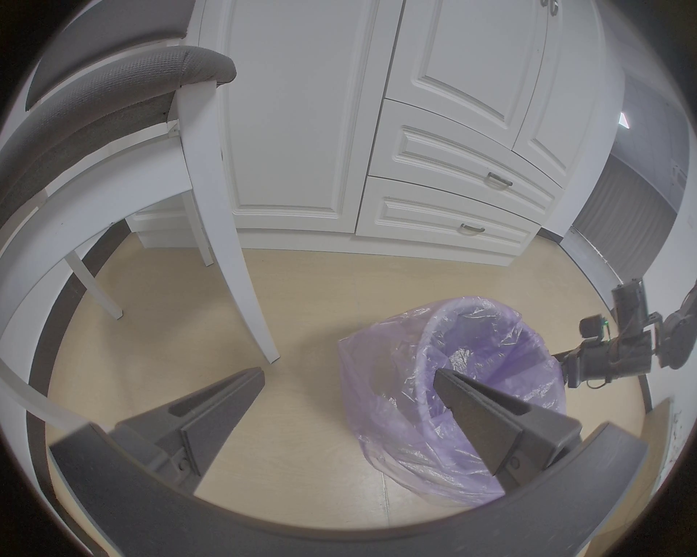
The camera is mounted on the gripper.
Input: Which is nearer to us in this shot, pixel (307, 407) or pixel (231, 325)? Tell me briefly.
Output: That would be pixel (307, 407).
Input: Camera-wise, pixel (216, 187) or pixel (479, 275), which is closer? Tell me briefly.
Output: The nearer one is pixel (216, 187).
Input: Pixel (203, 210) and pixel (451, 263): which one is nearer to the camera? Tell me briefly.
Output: Pixel (203, 210) is the nearer one.
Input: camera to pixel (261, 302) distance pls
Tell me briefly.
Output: Its depth is about 446 millimeters.
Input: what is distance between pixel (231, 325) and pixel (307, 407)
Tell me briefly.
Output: Best guess: 248 millimeters.
